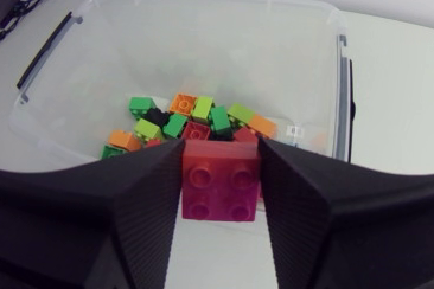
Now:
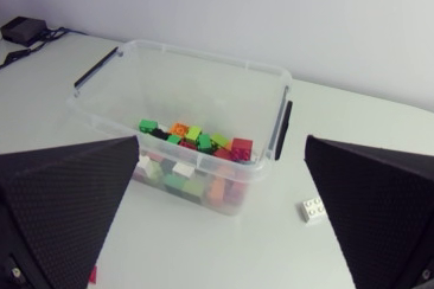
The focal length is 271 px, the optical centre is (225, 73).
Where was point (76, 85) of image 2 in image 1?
[20, 86]
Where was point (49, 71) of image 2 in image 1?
[25, 51]
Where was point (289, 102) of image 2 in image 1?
[349, 61]
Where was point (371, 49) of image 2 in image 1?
out of view
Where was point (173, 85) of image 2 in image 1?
[163, 45]
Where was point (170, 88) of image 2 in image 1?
[159, 48]
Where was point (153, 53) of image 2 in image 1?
[125, 5]
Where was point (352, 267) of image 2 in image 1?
on the gripper
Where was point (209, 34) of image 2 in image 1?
out of view
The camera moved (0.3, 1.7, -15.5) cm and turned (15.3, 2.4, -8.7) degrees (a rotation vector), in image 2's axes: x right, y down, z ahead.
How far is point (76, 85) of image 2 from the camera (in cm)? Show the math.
Match in image 1: (20, 86)
Lens distortion: too large to triangulate
Estimated depth ≈ 34.9 cm
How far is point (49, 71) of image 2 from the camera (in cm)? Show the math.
Match in image 1: (25, 51)
Lens distortion: too large to triangulate
Estimated depth ≈ 68.0 cm
